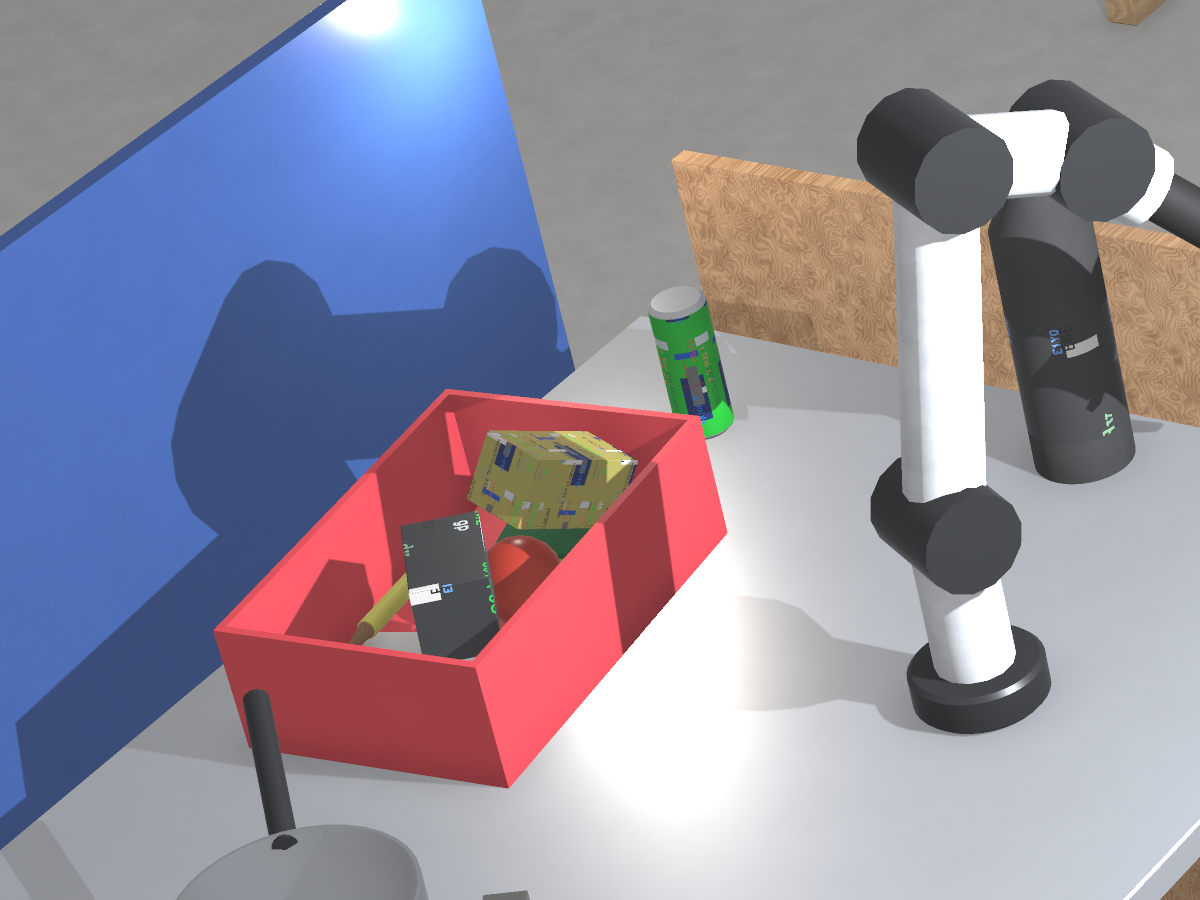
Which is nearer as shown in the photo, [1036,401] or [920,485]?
[920,485]

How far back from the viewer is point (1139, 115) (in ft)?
22.24

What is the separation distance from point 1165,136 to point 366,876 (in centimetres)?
313.8

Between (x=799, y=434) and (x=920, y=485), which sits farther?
(x=799, y=434)

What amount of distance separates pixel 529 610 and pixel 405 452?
0.33m

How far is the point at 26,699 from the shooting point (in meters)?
4.25

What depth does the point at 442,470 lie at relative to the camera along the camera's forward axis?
433.5 centimetres

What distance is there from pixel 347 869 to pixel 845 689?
46.2 cm

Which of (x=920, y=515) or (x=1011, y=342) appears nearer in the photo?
(x=920, y=515)

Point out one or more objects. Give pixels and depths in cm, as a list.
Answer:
- marker [382,612]: 413.4 cm
- can [690,358]: 436.2 cm

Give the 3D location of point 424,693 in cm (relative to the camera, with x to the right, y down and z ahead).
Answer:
(-14.2, 19.7, 399.1)

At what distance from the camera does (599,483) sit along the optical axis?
13.794 feet

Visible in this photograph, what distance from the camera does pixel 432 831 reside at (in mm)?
3975

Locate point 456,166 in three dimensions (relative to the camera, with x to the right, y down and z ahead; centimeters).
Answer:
(-13.3, -26.2, 456.4)

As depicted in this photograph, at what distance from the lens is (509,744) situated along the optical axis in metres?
4.00

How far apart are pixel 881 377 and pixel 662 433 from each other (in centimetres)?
29.2

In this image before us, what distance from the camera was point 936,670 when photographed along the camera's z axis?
12.954 feet

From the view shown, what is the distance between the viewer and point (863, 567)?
417.2 cm
